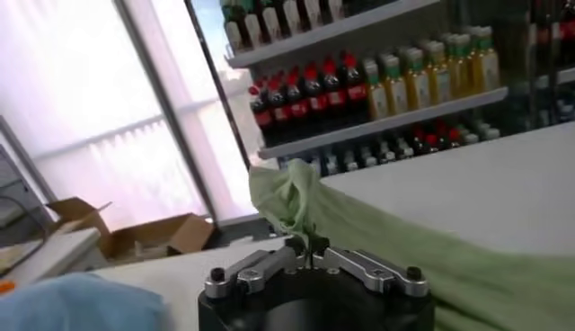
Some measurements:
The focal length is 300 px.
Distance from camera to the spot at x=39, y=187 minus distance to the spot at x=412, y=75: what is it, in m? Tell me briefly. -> About 1.16 m further away.
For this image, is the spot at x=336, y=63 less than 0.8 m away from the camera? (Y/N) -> N
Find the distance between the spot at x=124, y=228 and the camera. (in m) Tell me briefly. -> Looks like 2.14 m.
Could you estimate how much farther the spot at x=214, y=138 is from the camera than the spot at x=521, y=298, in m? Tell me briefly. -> That's about 1.64 m.
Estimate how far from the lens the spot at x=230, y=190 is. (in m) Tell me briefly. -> The depth is 2.06 m.
